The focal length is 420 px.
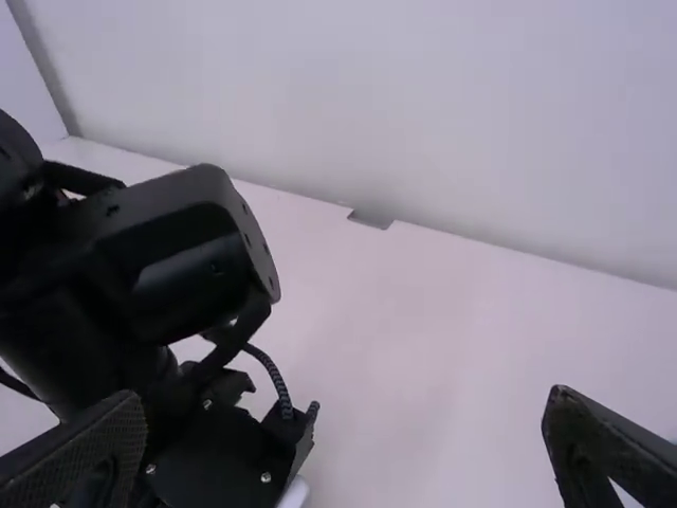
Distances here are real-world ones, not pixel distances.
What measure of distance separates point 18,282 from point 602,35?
0.493 meters

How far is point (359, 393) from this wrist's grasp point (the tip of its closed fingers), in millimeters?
297

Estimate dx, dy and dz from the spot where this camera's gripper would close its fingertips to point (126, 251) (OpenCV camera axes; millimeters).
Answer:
(-84, -38, 66)

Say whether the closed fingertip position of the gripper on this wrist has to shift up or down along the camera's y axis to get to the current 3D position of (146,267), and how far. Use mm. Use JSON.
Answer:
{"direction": "up", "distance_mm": 31}

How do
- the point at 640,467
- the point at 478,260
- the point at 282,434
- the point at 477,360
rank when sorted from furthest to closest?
1. the point at 478,260
2. the point at 477,360
3. the point at 282,434
4. the point at 640,467

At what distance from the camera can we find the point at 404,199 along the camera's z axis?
604 millimetres

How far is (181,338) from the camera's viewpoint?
187 millimetres

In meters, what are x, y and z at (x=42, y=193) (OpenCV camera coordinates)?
(-0.129, -0.029, 0.178)

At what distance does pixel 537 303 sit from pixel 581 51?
261mm

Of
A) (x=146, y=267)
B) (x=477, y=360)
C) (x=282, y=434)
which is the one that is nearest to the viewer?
(x=146, y=267)

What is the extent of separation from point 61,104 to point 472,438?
1023 mm

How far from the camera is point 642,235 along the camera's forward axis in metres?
0.472

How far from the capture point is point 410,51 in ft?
1.591

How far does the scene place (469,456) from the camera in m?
0.328

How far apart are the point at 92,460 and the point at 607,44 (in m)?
0.502

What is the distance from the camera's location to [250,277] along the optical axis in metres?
0.177

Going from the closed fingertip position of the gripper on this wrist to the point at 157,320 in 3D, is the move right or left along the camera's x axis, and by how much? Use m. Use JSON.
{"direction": "left", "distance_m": 0.078}

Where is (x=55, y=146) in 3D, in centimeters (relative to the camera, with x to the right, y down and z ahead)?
(-59.6, -23.6, 86.1)

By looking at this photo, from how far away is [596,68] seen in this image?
1.339 ft

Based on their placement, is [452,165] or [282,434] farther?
[452,165]

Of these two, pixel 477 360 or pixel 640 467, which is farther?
pixel 477 360

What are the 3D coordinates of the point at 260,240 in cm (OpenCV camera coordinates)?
(-4.0, -0.9, 20.8)

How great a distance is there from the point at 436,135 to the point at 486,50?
0.113 m

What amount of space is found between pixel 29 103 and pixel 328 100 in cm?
67.4

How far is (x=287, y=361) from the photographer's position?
0.409 metres

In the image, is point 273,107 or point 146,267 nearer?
point 146,267

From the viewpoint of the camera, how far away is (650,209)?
45.3 cm
